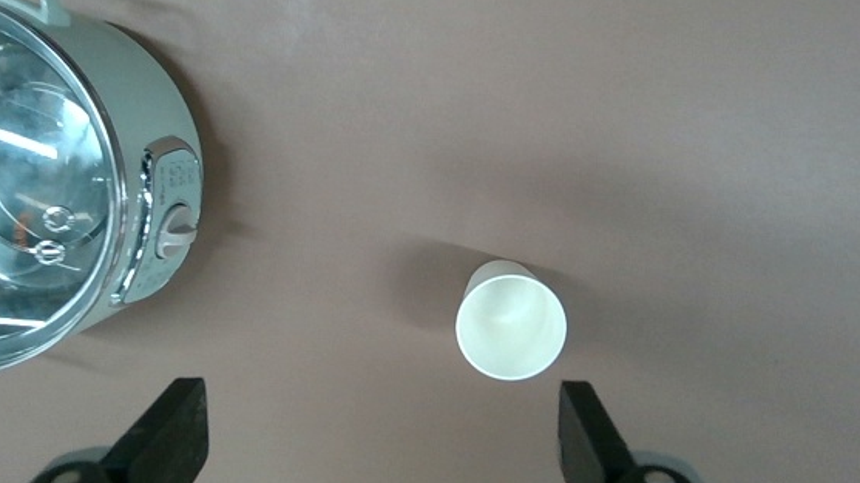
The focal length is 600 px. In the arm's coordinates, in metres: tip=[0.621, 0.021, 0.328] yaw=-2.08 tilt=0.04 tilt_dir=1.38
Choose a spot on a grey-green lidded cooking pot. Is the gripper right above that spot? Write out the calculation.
Grey-green lidded cooking pot: pixel (47, 164)
Where the gripper would land: (424, 221)
Error right in the image ≈ -0.277 m
Error up in the image ≈ 0.055 m
Image right, in the arm's axes = (cos(yaw), sin(yaw)) = (cos(-2.08), sin(-2.08)) = (-0.487, -0.873)
Image up, in the arm's axes = (-sin(yaw), cos(yaw)) = (0.873, -0.487)
Move = error right × image right + error up × image up = -0.277 × (-0.487, -0.873) + 0.055 × (0.873, -0.487) = (0.183, 0.215) m
Goal = tip + move = (0.621, 0.021) + (0.183, 0.215) = (0.804, 0.236) m
Length of the move = √(0.183² + 0.215²) = 0.282 m
Lined up (within 0.02 m)? 0.282 ≥ 0.02, so no
